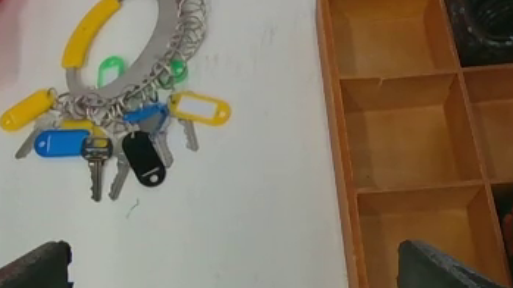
Sideways direction to move the gripper away from the yellow tag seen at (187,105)? Return JSON.
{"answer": "right"}
From the black-tagged key seen at (147,166) to the yellow tag seen at (187,105): what is the 3D move in camera-relative left/right, up/down and forward/back? (in centimetres) Use signs: + is right and down and forward. Return JSON.
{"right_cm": 2.8, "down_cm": -4.9, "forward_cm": 1.9}
